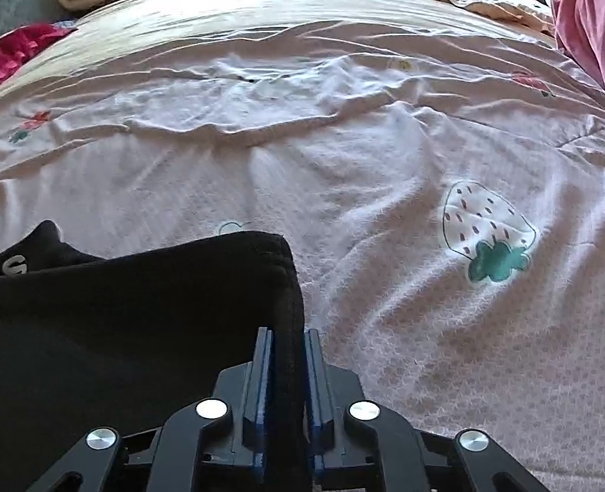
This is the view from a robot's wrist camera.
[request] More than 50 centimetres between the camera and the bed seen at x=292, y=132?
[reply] no
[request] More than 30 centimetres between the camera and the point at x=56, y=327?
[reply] no
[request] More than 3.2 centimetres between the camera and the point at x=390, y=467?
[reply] yes
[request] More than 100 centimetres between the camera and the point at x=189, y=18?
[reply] no
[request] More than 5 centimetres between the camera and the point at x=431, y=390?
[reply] yes
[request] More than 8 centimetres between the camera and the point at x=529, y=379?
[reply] yes
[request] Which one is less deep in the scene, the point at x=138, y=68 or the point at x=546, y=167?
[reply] the point at x=546, y=167
